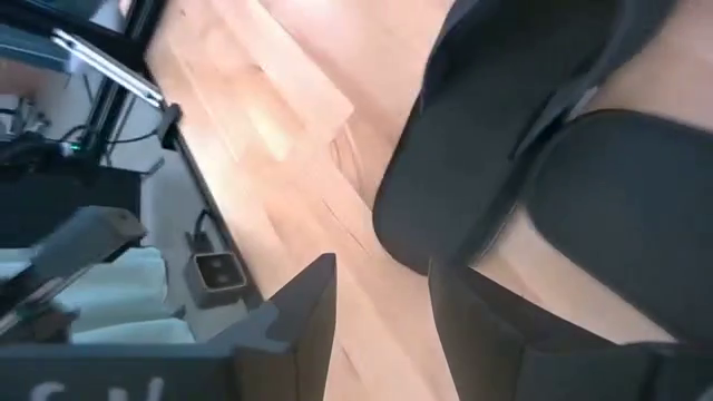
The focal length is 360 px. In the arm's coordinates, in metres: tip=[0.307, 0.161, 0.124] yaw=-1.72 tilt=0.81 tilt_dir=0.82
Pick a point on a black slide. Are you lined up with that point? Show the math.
Black slide: at (579, 212)
Spot straight below the gripper: (521, 247)
Error right in the picture ≈ 0.029 m
Error up in the picture ≈ 0.020 m
Picture right, in the arm's axes = (cos(yaw), sin(yaw)) = (cos(-1.72), sin(-1.72)) = (-0.149, -0.989)
Picture up, in the arm's axes = (-sin(yaw), cos(yaw)) = (0.989, -0.149)
Move = error right * picture right + error up * picture up = 0.029 * (-0.149, -0.989) + 0.020 * (0.989, -0.149) = (0.015, -0.032) m
New position = tip + move = (0.307, 0.161) + (0.015, -0.032) = (0.322, 0.129) m
Distance to move = sqrt(0.015^2 + (-0.032)^2) = 0.035 m
Lined up (within 0.02 m)? 0.035 >= 0.02, so no
